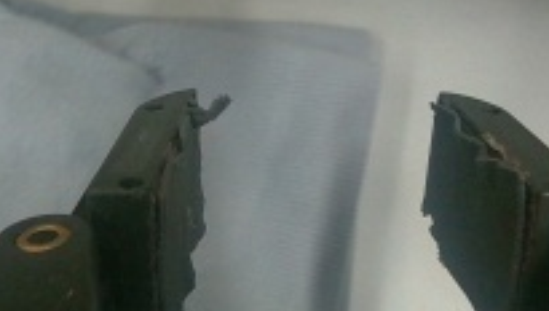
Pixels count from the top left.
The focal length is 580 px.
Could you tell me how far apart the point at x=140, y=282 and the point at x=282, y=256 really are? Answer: around 8 cm
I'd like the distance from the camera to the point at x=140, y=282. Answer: around 8 cm
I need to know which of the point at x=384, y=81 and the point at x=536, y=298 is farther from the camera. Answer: the point at x=384, y=81
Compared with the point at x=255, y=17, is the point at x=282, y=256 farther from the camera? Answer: no
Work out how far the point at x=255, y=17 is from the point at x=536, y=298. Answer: around 13 cm
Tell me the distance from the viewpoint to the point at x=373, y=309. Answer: around 15 cm
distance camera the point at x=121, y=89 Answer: around 17 cm
